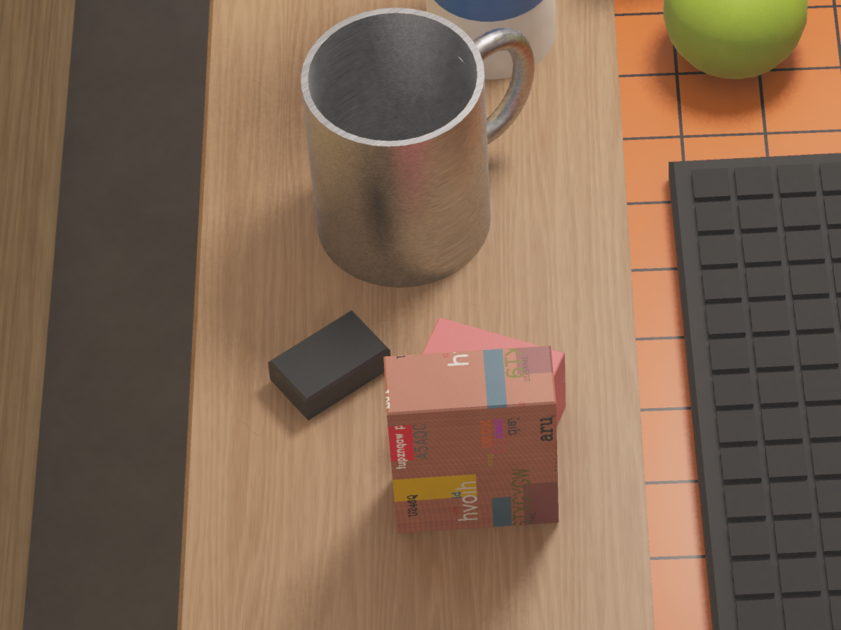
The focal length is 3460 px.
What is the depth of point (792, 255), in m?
1.514
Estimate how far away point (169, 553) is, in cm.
257.0
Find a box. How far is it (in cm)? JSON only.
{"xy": [472, 438], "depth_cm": 140.3}
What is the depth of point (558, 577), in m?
1.439
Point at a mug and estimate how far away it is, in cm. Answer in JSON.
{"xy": [414, 183], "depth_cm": 147.8}
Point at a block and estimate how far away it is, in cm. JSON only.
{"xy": [329, 365], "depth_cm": 149.2}
